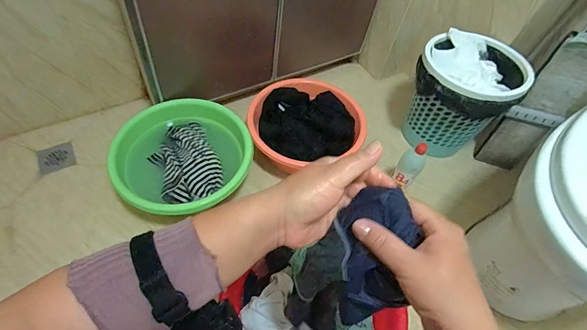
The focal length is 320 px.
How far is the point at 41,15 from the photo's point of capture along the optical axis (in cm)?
79.1

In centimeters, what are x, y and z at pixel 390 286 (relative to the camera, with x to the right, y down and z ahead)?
(9.0, 11.4, 31.5)

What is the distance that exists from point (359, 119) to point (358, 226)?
2.277 feet

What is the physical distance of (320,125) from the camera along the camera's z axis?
99.9 cm

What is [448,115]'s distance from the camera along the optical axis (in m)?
0.90

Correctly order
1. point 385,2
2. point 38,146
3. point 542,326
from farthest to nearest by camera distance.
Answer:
1. point 385,2
2. point 38,146
3. point 542,326

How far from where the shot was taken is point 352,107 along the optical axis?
1.00 m

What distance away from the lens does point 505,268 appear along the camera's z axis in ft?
2.47

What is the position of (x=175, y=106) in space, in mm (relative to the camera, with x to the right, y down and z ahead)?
(-347, -172, 912)

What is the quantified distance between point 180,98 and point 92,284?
782 millimetres

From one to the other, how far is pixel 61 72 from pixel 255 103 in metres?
0.62

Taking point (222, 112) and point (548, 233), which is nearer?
point (548, 233)

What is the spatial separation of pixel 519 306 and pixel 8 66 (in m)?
1.42

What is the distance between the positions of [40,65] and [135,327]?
3.266 feet

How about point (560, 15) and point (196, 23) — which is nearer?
point (196, 23)

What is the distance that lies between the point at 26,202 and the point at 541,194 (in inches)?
45.28

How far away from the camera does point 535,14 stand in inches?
34.07

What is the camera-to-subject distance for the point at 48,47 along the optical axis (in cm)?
87.6

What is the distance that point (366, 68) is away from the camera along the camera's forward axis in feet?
4.10

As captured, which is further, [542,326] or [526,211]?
[542,326]

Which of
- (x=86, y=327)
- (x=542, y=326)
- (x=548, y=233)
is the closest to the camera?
(x=86, y=327)

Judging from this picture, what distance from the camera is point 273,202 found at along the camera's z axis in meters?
0.29

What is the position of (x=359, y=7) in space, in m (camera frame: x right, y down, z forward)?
(0.210, -0.510, 1.053)
